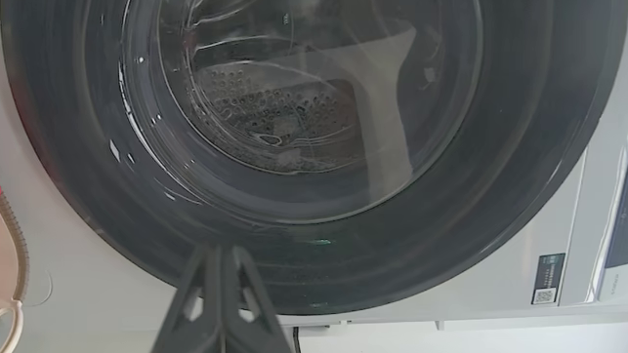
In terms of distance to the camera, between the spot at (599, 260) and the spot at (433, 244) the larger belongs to the spot at (599, 260).
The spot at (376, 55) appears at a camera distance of 45.5 cm.
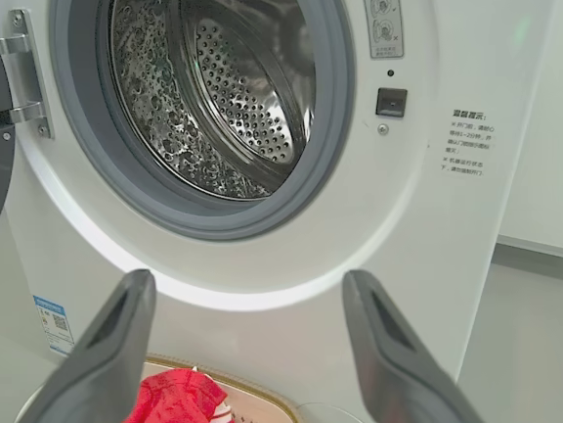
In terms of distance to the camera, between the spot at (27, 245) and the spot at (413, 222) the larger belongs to the spot at (27, 245).
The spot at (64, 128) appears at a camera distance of 54.6 cm.
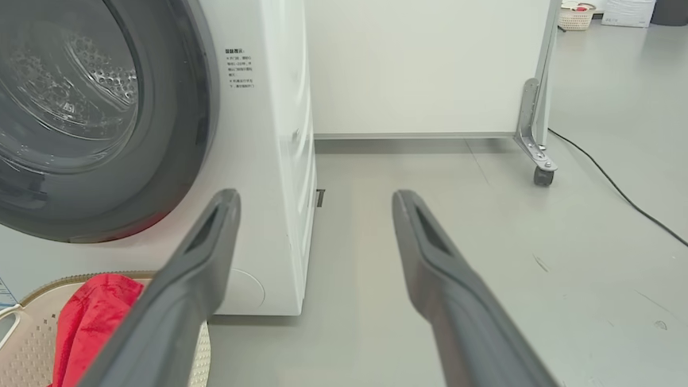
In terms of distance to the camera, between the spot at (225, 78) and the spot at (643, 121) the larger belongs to the spot at (643, 121).
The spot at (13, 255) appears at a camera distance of 57.6 cm.
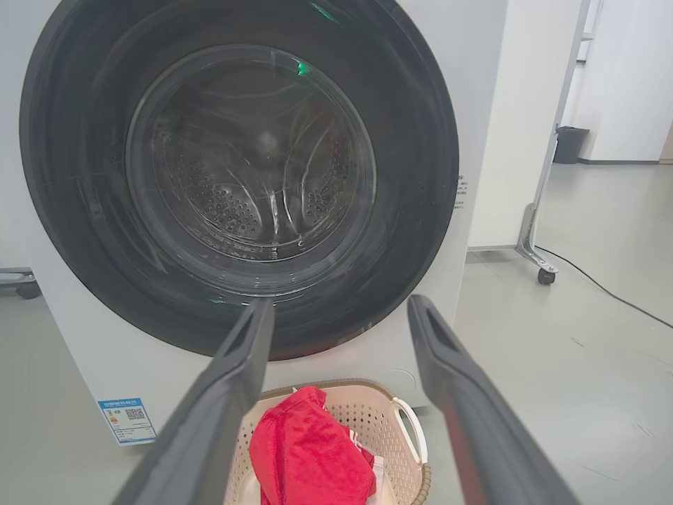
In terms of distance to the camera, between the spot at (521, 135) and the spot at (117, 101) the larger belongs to the spot at (521, 135).
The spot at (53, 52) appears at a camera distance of 33.2 cm.
